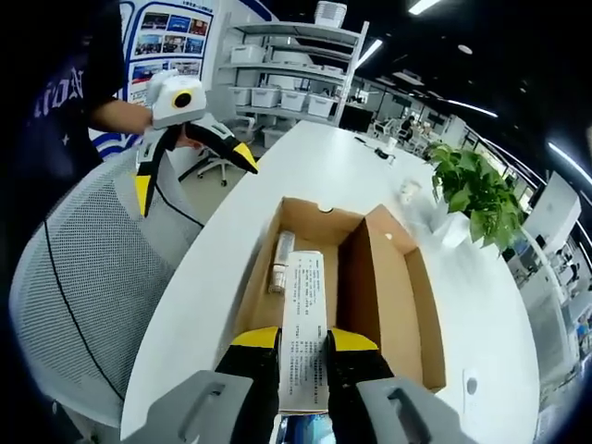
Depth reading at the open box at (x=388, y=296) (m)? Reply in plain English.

The camera sees the open box at (x=388, y=296) at a depth of 0.248 m.

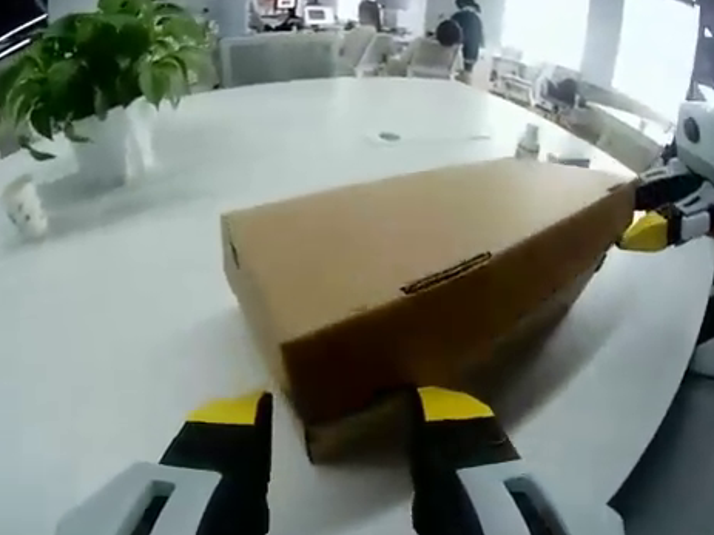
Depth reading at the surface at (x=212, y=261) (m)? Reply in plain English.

The camera sees the surface at (x=212, y=261) at a depth of 0.303 m.

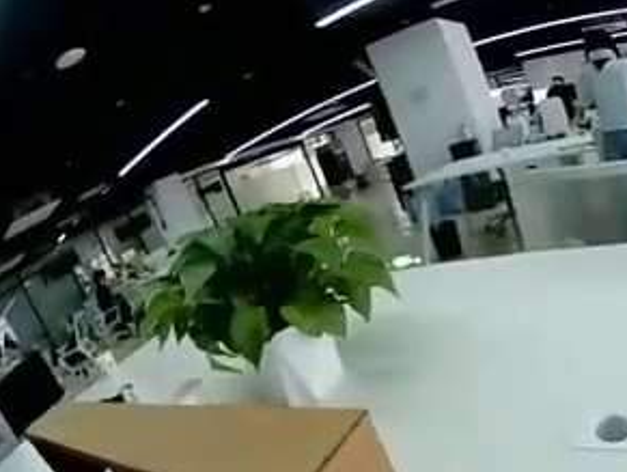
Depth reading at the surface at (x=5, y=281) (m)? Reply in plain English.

The camera sees the surface at (x=5, y=281) at a depth of 5.483 m.

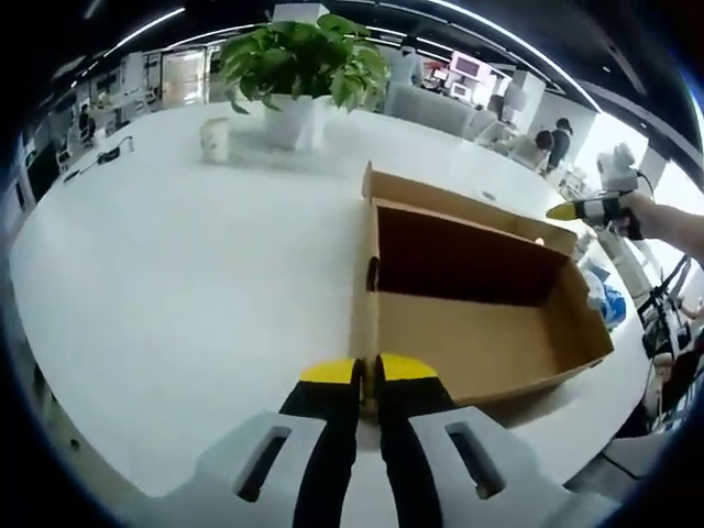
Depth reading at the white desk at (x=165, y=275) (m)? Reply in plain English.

The camera sees the white desk at (x=165, y=275) at a depth of 0.197 m.

